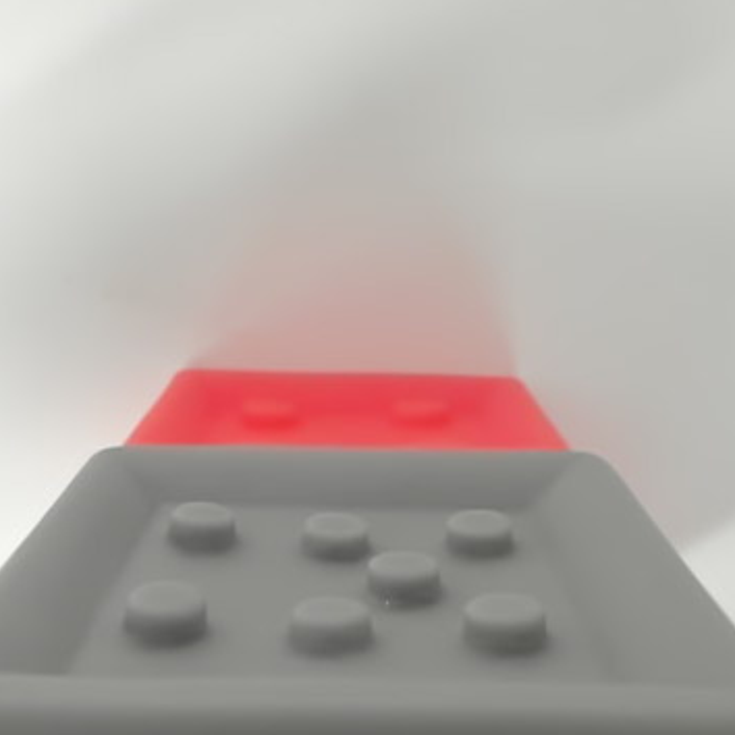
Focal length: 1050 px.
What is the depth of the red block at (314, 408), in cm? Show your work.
Actual size ≈ 5.6 cm
Edges: (155, 406), (543, 413)
Size in the image = sqrt((543 - 155)^2 + (413 - 406)^2) = 388 px
Distance from the camera = focal length * actual size / size in the image = 1050 * 5.6 / 388 = 15.2 cm
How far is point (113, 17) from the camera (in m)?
0.152
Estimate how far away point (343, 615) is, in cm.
7.6
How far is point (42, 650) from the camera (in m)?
0.073
